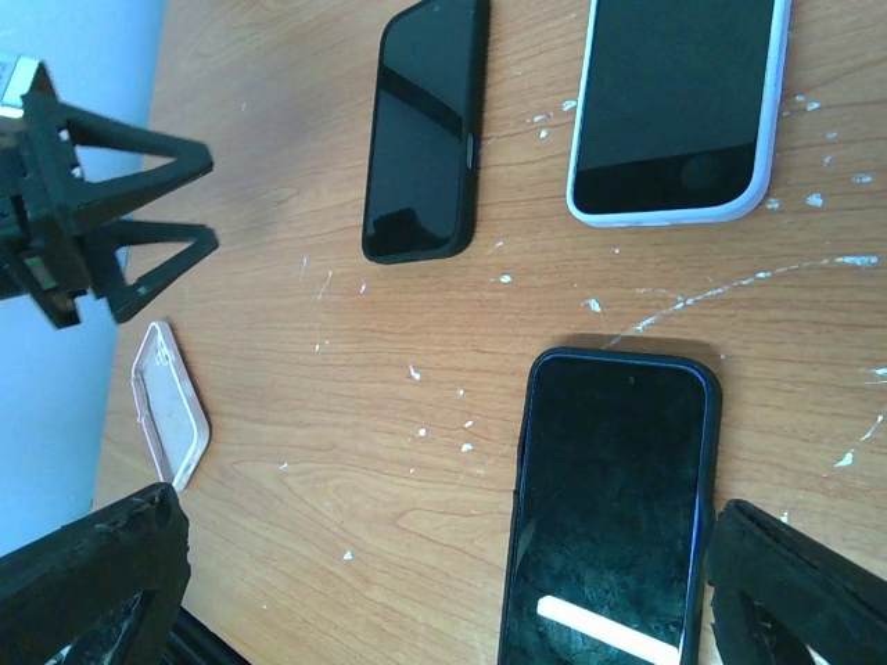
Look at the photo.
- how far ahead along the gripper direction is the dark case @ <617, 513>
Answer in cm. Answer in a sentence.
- Only counting the approach direction, the dark case @ <617, 513> is forward of the fingertip plane by 7.8 cm.
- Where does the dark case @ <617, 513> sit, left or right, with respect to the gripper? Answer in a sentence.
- To reach the dark case @ <617, 513>, the hand has to go right.
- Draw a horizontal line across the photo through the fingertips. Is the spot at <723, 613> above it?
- No.
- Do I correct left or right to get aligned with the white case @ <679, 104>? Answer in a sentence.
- In this image, the white case @ <679, 104> sits on the gripper's right.
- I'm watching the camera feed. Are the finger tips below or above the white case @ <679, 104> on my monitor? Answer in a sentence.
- The finger tips appear below the white case @ <679, 104> in the image.
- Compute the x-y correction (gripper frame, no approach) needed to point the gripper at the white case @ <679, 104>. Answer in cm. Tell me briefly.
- Shift 8.6 cm right and 5.4 cm up.
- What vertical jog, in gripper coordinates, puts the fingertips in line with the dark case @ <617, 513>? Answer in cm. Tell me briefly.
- It's 8.1 cm down.
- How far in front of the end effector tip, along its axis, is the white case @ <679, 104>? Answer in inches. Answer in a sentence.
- The approach-axis offset between the TCP and the white case @ <679, 104> is 5.9 in.
